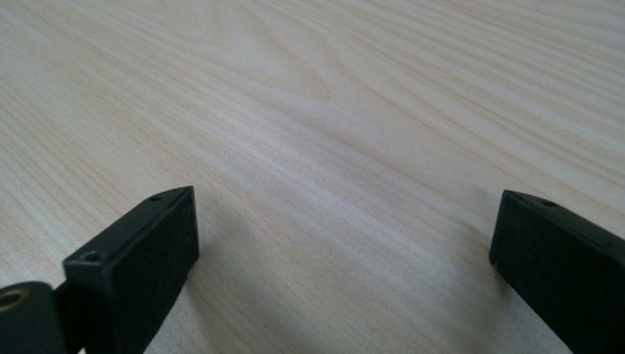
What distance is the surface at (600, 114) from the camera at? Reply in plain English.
Close to 124 millimeters.
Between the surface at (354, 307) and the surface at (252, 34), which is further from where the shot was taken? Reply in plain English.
I think the surface at (252, 34).
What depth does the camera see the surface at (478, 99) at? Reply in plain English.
It's about 128 millimeters away.
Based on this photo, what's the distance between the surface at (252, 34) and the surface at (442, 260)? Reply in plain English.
It comes to 121 millimeters.
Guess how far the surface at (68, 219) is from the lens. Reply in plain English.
103 millimeters, roughly.
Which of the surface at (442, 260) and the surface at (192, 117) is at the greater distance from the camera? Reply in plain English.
The surface at (192, 117).
